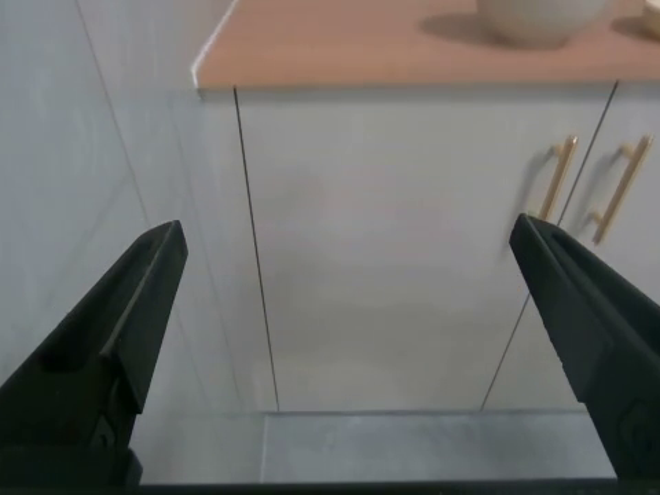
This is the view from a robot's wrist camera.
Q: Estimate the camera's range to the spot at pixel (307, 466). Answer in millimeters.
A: about 877 mm
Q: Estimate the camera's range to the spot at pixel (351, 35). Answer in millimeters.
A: about 514 mm
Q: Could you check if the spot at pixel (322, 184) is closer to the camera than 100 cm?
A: yes
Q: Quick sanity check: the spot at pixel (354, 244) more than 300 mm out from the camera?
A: yes
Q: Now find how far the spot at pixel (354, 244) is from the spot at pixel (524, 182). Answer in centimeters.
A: about 20.8 cm
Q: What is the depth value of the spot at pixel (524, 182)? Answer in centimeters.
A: about 51.1 cm
